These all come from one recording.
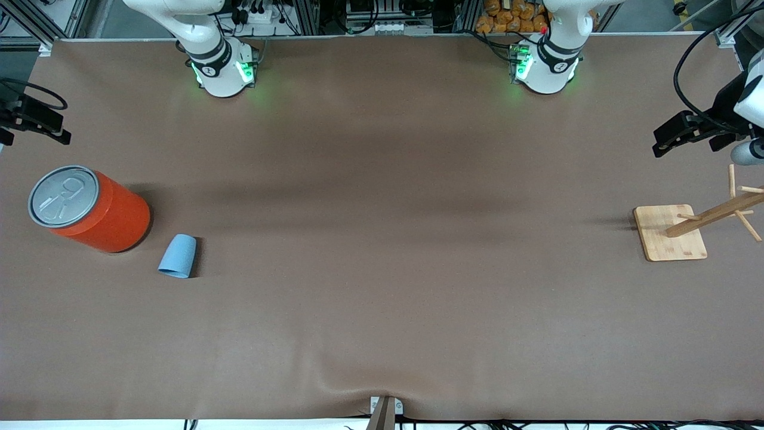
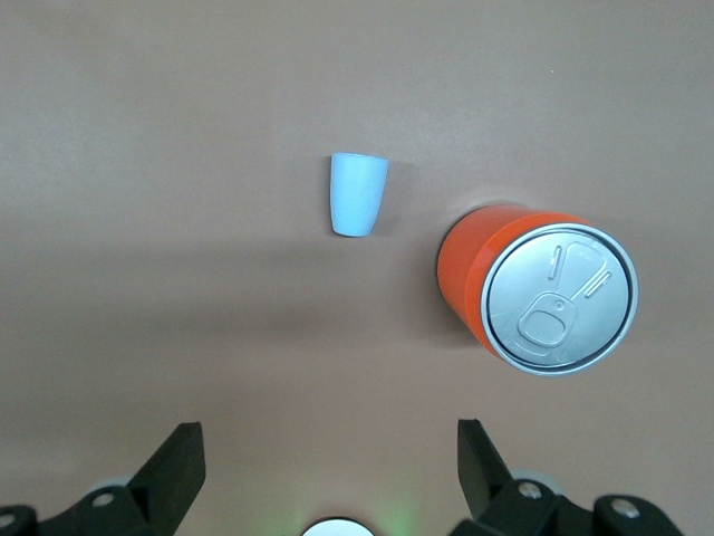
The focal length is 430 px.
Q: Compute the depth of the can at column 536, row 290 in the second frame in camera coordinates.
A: 44.8cm
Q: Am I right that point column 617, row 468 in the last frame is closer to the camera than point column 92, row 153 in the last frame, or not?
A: no
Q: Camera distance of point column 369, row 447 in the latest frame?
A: 70.3cm
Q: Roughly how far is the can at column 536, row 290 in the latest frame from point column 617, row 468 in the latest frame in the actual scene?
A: 47.2cm
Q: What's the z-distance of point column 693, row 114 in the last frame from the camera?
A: 60.0cm
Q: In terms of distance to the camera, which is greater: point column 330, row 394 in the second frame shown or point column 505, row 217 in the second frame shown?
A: point column 330, row 394 in the second frame shown
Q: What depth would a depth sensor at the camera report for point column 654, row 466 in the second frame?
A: 70.8cm
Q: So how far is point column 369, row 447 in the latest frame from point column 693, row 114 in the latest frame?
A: 68.7cm
